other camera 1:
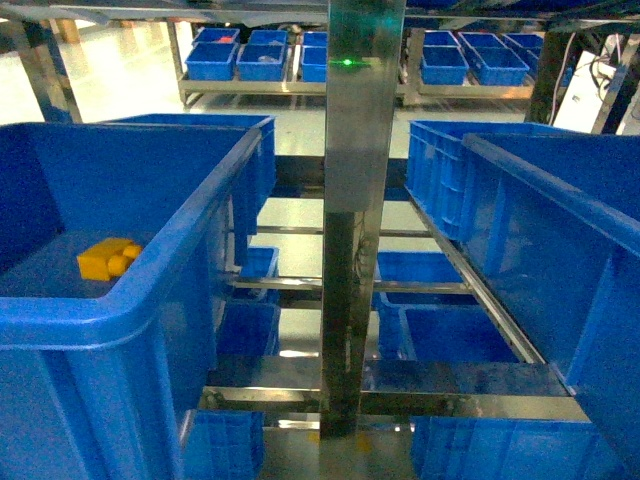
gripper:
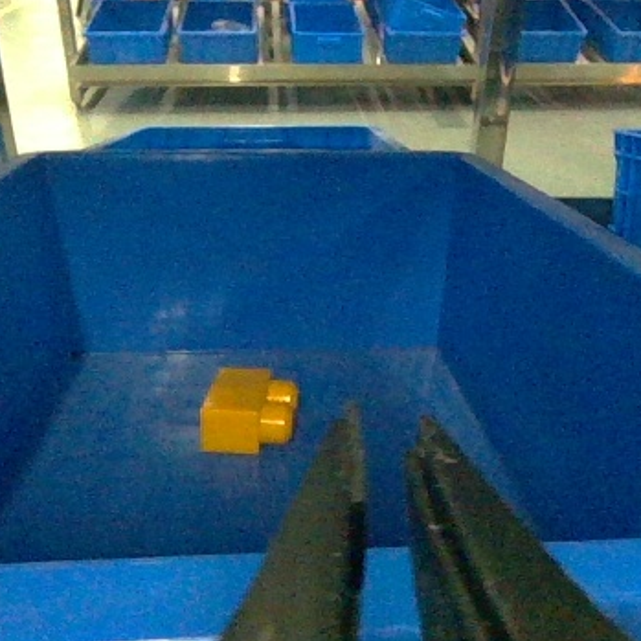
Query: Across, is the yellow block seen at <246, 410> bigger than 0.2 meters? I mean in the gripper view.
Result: No.
